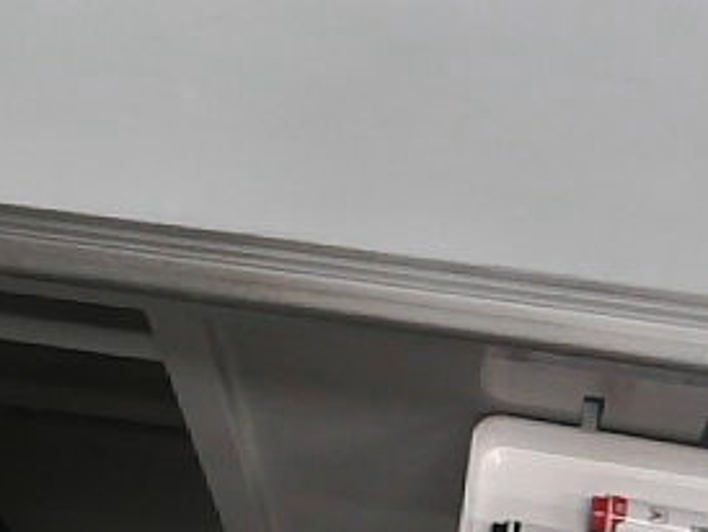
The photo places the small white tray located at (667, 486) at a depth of 43.3 cm.
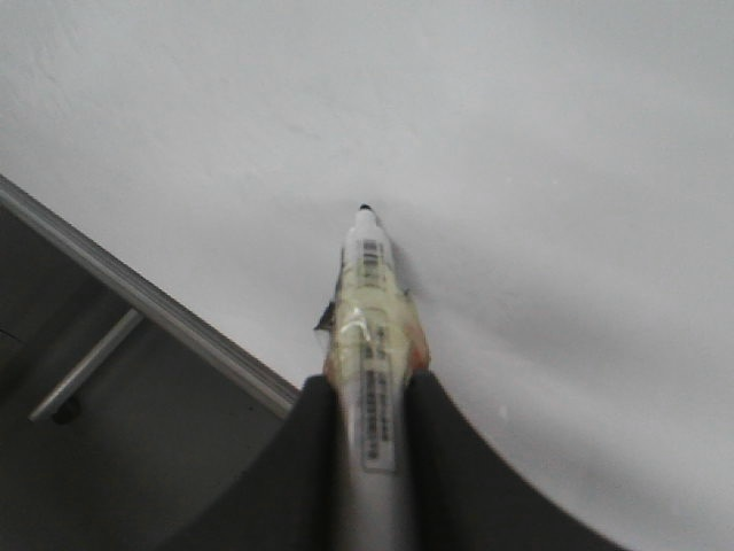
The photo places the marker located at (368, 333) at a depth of 11.6 cm.
